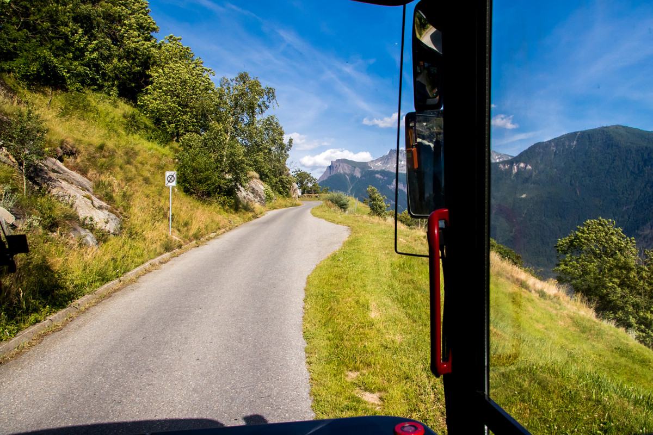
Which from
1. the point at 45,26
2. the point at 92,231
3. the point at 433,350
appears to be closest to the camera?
the point at 433,350

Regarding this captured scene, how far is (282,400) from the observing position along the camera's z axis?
3.50 metres

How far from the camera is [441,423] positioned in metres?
2.98

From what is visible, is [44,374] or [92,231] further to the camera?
[92,231]

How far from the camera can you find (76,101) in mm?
16891

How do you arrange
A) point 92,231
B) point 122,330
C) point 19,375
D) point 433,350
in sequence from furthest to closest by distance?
point 92,231 > point 122,330 > point 19,375 > point 433,350

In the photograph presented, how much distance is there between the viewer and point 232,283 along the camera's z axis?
25.3 feet

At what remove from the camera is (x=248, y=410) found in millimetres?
3340

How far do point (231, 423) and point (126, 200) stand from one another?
34.4ft

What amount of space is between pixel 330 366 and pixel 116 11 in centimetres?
3184

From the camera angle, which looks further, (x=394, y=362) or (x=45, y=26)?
(x=45, y=26)

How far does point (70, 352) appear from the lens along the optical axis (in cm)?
450

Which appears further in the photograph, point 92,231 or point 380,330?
point 92,231

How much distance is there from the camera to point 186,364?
424cm

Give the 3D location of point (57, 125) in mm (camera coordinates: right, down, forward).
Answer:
(-9777, -3351, 12281)

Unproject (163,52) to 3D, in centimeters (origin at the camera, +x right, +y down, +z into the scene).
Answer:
(-1289, -1306, 2673)

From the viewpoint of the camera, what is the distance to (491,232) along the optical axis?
126 centimetres

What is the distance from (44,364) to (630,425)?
18.2 ft

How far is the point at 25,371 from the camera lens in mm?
3996

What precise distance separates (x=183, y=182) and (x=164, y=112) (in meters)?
7.95

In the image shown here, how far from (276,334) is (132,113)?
21884mm

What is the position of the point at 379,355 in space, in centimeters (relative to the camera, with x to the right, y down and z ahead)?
(65, 171, 418)

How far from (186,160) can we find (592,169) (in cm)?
1887
